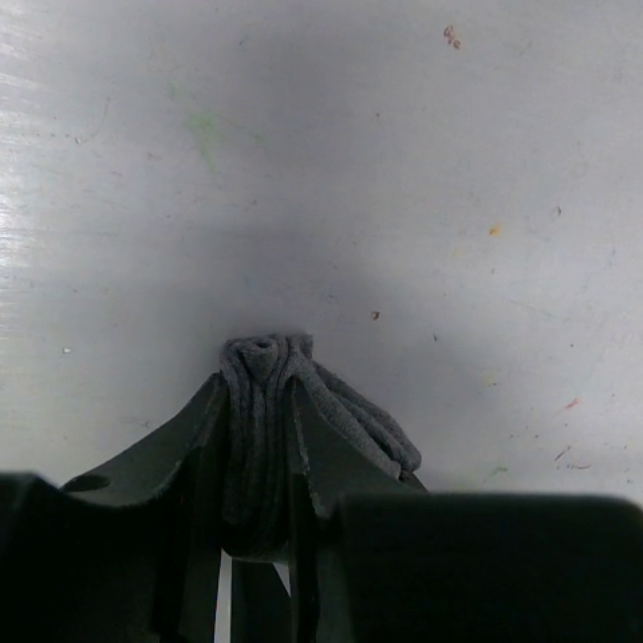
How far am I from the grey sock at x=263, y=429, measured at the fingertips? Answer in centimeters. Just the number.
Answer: 1.3
